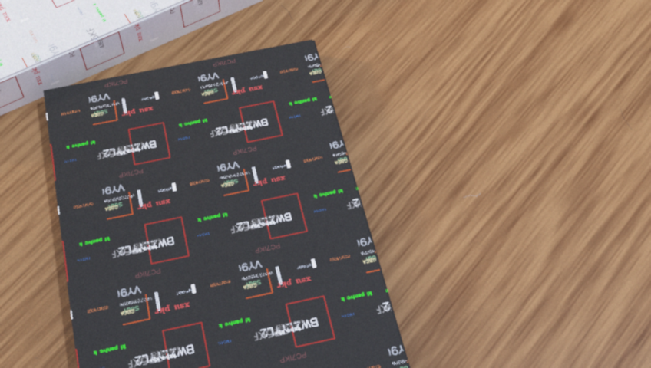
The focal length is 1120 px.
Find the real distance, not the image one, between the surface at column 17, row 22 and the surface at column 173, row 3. It comes to 7.8 centimetres.
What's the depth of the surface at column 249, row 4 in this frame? Maybe 59.7 centimetres.
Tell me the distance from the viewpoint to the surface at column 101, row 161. About 53.1 centimetres.
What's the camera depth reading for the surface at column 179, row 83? Around 55.5 centimetres.
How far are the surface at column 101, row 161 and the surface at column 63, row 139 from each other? Best guess: 2.3 centimetres.
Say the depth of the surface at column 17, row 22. It's about 56.2 centimetres away.
